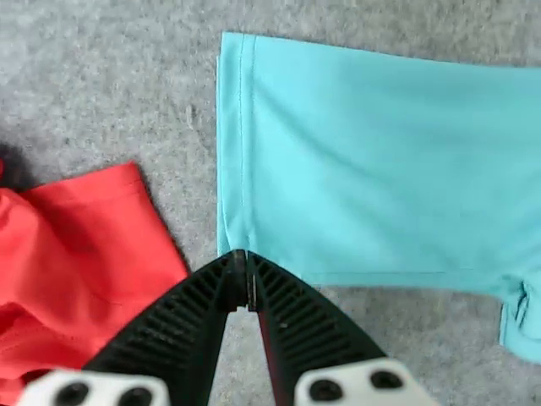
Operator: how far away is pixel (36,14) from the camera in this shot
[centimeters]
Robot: About 21.5 cm
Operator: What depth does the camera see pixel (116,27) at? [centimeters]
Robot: About 21.7 cm
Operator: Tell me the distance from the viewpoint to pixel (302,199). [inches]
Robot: About 9.5 in
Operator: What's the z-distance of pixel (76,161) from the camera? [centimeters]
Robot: About 23.2 cm
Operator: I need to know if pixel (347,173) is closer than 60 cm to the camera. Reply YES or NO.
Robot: YES
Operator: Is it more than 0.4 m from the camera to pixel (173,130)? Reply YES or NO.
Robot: NO
